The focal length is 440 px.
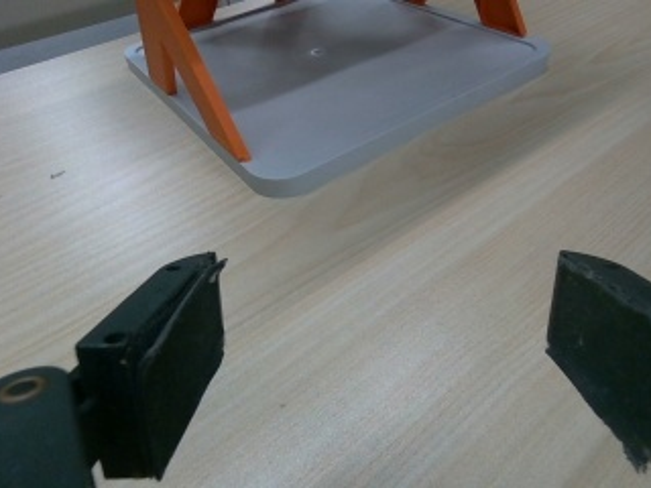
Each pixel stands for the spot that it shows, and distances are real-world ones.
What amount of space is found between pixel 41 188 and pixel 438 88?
0.243 metres

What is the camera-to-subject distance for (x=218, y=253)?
0.205 metres

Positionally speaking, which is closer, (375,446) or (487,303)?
(375,446)

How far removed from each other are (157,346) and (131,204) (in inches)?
7.35

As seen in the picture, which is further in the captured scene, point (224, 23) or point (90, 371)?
point (224, 23)

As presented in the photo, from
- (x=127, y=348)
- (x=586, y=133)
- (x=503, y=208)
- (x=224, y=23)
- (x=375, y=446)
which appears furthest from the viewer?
(x=224, y=23)

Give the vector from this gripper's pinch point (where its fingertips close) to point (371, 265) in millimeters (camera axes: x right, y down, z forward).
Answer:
(4, 2, 79)

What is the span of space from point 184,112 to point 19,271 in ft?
0.437

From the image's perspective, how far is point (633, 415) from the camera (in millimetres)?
69

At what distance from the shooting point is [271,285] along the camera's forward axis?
189 millimetres

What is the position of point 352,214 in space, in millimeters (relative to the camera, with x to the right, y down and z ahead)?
(14, -14, 216)

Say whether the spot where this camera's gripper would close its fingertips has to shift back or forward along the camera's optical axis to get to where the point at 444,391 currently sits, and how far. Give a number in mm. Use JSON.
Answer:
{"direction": "forward", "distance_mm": 35}

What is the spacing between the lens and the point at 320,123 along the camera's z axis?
0.262 m

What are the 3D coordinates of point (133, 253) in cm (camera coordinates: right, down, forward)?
(-8.9, 0.4, 21.1)

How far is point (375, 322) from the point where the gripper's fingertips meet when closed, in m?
0.062

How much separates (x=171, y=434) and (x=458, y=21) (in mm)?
376

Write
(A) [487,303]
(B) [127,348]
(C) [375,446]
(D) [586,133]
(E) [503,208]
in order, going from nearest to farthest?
(B) [127,348] < (C) [375,446] < (A) [487,303] < (E) [503,208] < (D) [586,133]

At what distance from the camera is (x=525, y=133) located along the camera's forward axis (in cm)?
25.1

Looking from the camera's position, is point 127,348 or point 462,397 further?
point 462,397

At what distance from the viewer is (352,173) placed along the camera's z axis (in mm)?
238

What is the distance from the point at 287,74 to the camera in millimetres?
314

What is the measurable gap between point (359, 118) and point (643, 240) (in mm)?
160

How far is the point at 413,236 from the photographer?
0.201 m

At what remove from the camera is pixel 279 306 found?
0.181 meters

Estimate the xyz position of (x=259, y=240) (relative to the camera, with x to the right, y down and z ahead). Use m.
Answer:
(-0.031, -0.001, 0.209)

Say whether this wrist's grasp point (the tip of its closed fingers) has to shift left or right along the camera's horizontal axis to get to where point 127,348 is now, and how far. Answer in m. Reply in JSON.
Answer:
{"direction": "left", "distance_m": 0.045}

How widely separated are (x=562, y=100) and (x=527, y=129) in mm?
45
